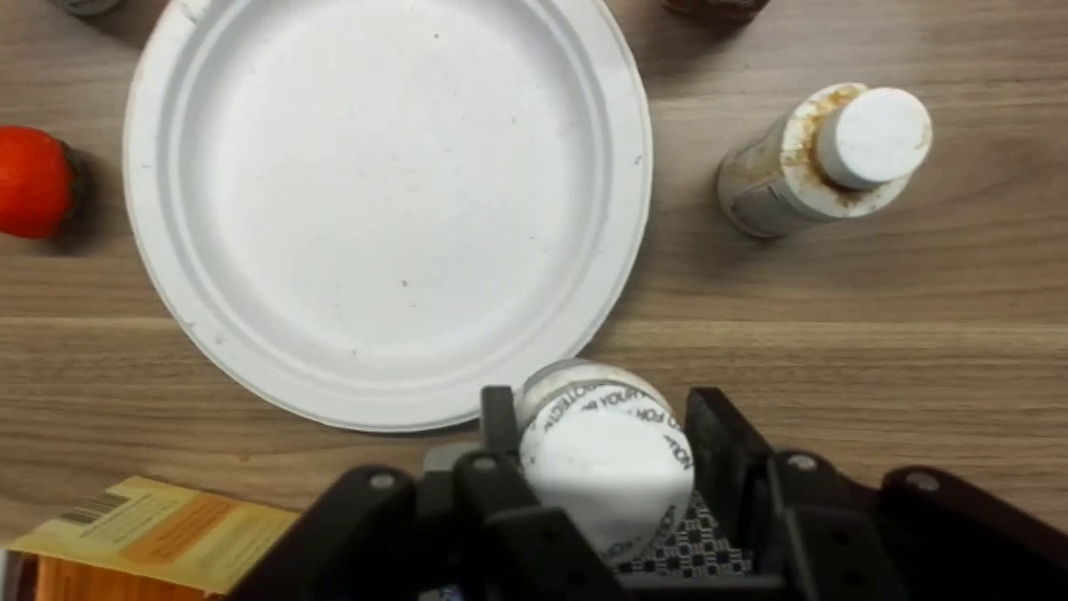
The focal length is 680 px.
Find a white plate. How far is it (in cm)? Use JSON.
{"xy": [389, 164], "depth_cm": 29.3}
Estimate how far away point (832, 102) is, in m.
0.209
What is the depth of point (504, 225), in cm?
29.2
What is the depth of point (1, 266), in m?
0.310
